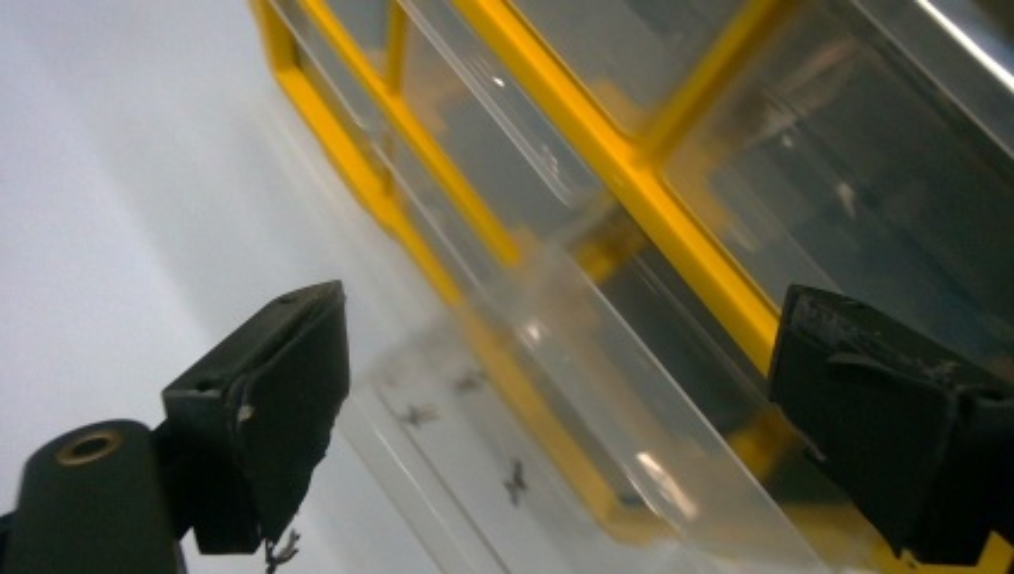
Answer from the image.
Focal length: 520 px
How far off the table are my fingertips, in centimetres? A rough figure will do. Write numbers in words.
twenty-three centimetres
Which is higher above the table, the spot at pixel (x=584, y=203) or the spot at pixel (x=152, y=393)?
the spot at pixel (x=584, y=203)
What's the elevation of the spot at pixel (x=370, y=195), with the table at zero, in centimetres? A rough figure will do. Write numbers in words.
two centimetres
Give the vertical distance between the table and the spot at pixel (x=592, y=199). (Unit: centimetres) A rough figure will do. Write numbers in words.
twenty centimetres
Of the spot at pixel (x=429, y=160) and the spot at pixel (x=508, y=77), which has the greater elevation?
the spot at pixel (x=508, y=77)
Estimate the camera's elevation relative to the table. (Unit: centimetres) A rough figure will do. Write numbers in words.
thirty-three centimetres
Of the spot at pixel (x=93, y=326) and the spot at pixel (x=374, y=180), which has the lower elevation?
the spot at pixel (x=93, y=326)
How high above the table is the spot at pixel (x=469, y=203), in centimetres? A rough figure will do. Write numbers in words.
twelve centimetres
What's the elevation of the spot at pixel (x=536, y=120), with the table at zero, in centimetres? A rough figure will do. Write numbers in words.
twenty centimetres
